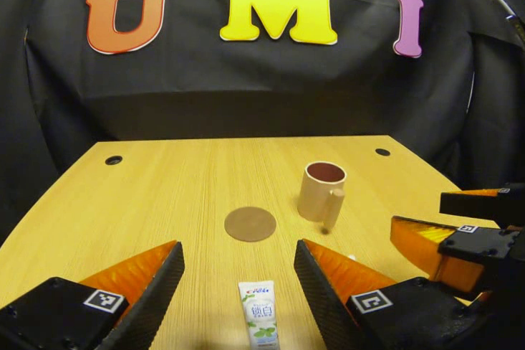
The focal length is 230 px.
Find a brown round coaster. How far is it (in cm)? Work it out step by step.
Location: (251, 224)
Opposite edges: (224, 224), (276, 224)
Apparent size = 276 − 224 = 52 px
Physical size ≈ 8.8 cm
Depth = focal length × physical size ÷ apparent size = 230 × 8.8 ÷ 52 = 38.9 cm
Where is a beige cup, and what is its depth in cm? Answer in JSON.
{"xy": [321, 191], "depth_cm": 34.8}
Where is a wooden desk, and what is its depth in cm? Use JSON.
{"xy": [160, 191], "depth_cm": 44.0}
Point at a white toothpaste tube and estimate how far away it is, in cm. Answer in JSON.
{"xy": [258, 320], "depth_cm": 20.6}
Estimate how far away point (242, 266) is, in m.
0.29
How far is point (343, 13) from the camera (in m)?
0.52
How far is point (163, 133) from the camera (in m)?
0.65
